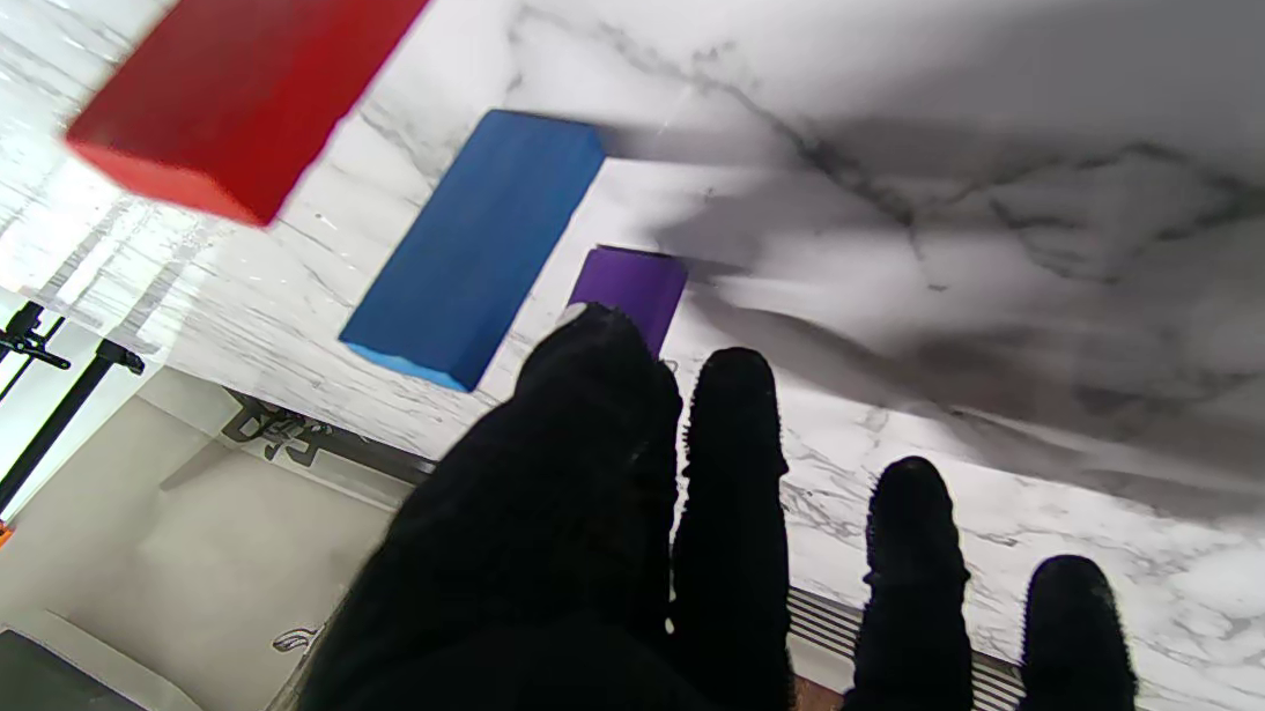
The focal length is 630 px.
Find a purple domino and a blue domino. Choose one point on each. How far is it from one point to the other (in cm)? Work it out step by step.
Purple domino: at (630, 280), depth ≈ 11.2 cm
Blue domino: at (445, 295), depth ≈ 8.6 cm
Offset in the image plane ≈ 2.3 cm
Depth offset = 11.2 − 8.6 = 2.6 cm
Total distance = √(offset in the image plane² + depth offset²) = √(2.3² + 2.6²) = 3.5 cm
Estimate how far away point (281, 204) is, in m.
0.057
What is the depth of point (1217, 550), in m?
0.147
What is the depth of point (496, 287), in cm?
8.7
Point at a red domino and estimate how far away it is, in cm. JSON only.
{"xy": [205, 127], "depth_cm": 5.3}
